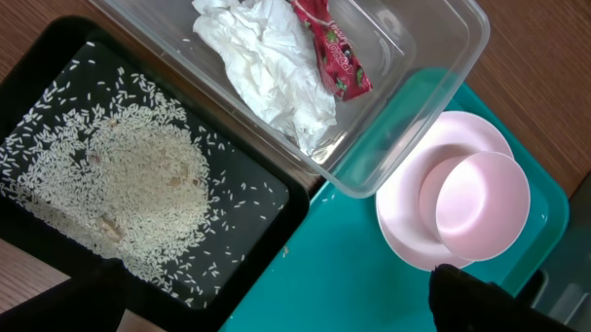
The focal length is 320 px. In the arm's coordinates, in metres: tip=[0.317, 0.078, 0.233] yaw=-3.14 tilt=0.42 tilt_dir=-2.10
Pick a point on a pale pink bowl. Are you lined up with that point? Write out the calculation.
Pale pink bowl: pixel (484, 198)
Going straight down, the gripper lands at: (228, 174)
Error right in the picture ≈ 0.311 m
Error up in the picture ≈ -0.033 m
Picture right, in the arm's axes = (cos(yaw), sin(yaw)) = (cos(-3.14), sin(-3.14)) = (-1.000, -0.002)
Picture up, in the arm's axes = (-sin(yaw), cos(yaw)) = (0.002, -1.000)
Move = error right × picture right + error up × picture up = 0.311 × (-1.000, -0.002) + (-0.033) × (0.002, -1.000) = (-0.311, 0.032) m
New position = tip + move = (0.317, 0.078) + (-0.311, 0.032) = (0.006, 0.110) m
Length of the move = √((-0.311)² + 0.032²) = 0.313 m
Lined up (within 0.02 m)? 0.313 ≥ 0.02, so no
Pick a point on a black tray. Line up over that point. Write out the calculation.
Black tray: pixel (59, 46)
Going straight down, the gripper lands at: (228, 174)
Error right in the picture ≈ -0.149 m
Error up in the picture ≈ 0.118 m
Picture right, in the arm's axes = (cos(yaw), sin(yaw)) = (cos(-3.14), sin(-3.14)) = (-1.000, -0.002)
Picture up, in the arm's axes = (-sin(yaw), cos(yaw)) = (0.002, -1.000)
Move = error right × picture right + error up × picture up = -0.149 × (-1.000, -0.002) + 0.118 × (0.002, -1.000) = (0.149, -0.118) m
New position = tip + move = (0.317, 0.078) + (0.149, -0.118) = (0.466, -0.040) m
Length of the move = √(0.149² + (-0.118)²) = 0.190 m
Lined up before the move (within 0.02 m)? 0.190 ≥ 0.02, so no
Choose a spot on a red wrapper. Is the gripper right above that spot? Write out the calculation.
Red wrapper: pixel (348, 84)
Going straight down, the gripper lands at: (228, 174)
Error right in the picture ≈ 0.104 m
Error up in the picture ≈ 0.088 m
Picture right, in the arm's axes = (cos(yaw), sin(yaw)) = (cos(-3.14), sin(-3.14)) = (-1.000, -0.002)
Picture up, in the arm's axes = (-sin(yaw), cos(yaw)) = (0.002, -1.000)
Move = error right × picture right + error up × picture up = 0.104 × (-1.000, -0.002) + 0.088 × (0.002, -1.000) = (-0.104, -0.088) m
New position = tip + move = (0.317, 0.078) + (-0.104, -0.088) = (0.213, -0.010) m
Length of the move = √((-0.104)² + (-0.088)²) = 0.136 m
Lined up (within 0.02 m)? 0.136 ≥ 0.02, so no
